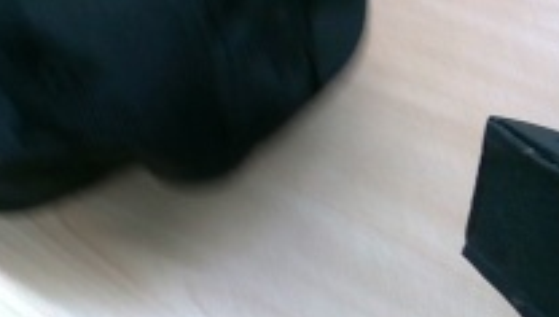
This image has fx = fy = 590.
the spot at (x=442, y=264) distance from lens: 24 cm
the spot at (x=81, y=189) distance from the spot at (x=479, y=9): 22 cm
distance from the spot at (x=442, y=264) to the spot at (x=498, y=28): 13 cm
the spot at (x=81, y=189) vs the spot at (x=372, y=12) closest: The spot at (x=81, y=189)
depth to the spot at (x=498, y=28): 31 cm
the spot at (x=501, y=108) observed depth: 28 cm
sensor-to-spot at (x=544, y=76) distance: 29 cm
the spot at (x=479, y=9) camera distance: 31 cm
